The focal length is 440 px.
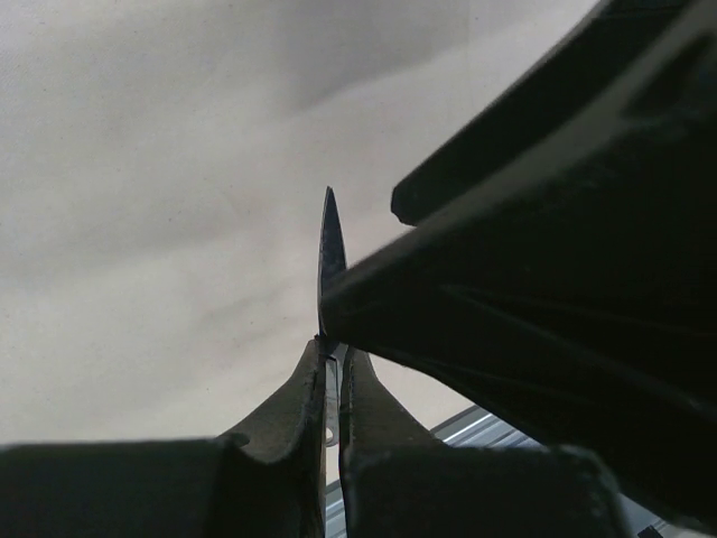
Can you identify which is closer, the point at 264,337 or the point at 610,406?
the point at 610,406

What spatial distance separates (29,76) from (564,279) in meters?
0.181

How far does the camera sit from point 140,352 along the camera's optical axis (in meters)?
0.214

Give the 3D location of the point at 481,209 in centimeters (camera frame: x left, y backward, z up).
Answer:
(-1.7, -6.3, 0.9)

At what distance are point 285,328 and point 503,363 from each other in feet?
0.579

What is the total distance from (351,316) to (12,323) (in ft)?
0.571

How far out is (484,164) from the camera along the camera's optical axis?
4.65 inches

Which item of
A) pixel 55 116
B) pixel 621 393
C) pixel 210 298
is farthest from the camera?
pixel 210 298

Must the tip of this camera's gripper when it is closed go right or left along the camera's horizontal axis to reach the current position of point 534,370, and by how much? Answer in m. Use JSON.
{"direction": "right", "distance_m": 0.038}

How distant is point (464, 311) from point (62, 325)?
0.193 metres

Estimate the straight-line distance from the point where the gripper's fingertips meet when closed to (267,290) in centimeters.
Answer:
9.0

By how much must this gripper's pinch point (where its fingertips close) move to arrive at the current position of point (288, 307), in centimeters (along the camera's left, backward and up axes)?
(3.3, -8.7, 0.6)

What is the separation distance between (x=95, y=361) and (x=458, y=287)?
0.201m

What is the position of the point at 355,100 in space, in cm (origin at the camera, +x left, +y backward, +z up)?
(0.5, -19.7, 7.8)

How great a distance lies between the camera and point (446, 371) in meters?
0.088

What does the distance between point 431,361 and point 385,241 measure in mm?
156

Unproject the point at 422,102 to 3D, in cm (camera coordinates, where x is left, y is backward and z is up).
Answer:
(-2.8, -21.0, 8.2)

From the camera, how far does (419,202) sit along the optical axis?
0.438 ft

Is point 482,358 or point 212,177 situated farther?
point 212,177

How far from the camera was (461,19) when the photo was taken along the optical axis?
0.649 ft

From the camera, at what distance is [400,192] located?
5.29 inches

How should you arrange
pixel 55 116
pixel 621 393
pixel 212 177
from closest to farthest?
pixel 621 393, pixel 55 116, pixel 212 177

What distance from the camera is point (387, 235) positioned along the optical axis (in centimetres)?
23.9

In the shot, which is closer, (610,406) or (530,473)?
(530,473)

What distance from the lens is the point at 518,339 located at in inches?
2.91

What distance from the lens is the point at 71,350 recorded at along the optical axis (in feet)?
0.654

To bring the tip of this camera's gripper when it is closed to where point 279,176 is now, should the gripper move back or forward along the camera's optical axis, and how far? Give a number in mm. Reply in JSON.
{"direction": "forward", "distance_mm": 52}
